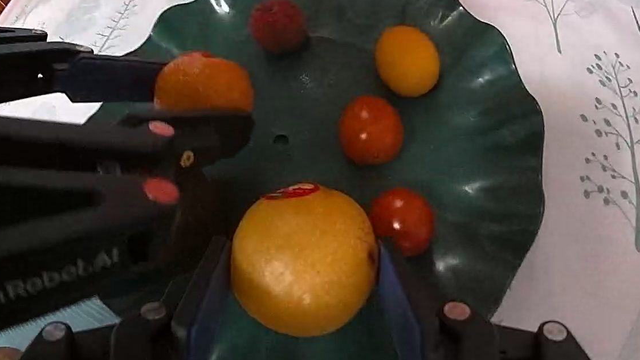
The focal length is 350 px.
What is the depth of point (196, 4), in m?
0.21
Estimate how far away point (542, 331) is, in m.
0.06
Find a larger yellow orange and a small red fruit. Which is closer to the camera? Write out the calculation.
Larger yellow orange: pixel (303, 248), depth ≈ 10.0 cm
Small red fruit: pixel (274, 21), depth ≈ 18.1 cm
Compare the depths: 10.0 < 18.1
Answer: larger yellow orange
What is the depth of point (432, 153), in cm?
15.6
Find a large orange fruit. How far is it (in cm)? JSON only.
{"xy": [199, 80], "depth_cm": 12.2}
